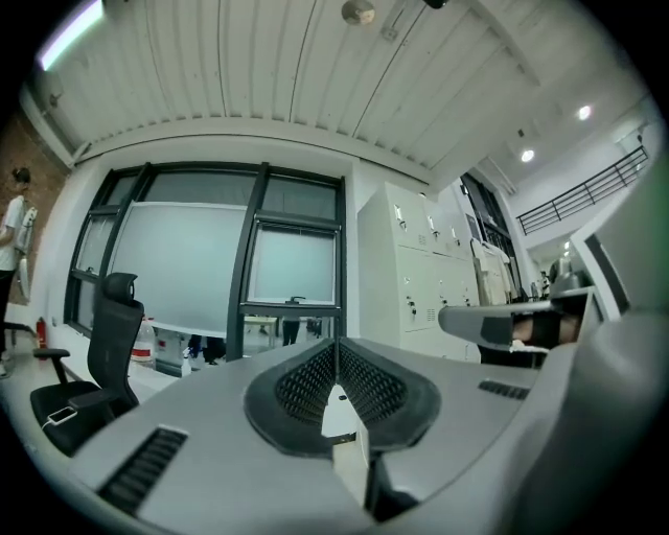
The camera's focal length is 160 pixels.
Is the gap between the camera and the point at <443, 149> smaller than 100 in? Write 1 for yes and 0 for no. 1
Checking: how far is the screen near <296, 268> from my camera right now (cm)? approx. 141.7 cm
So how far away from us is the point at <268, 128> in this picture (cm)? approx. 125.0 cm
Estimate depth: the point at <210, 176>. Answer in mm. approx. 1409 mm
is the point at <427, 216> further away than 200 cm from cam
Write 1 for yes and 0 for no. 0
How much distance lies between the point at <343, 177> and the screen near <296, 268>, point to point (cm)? approx. 123.9 cm
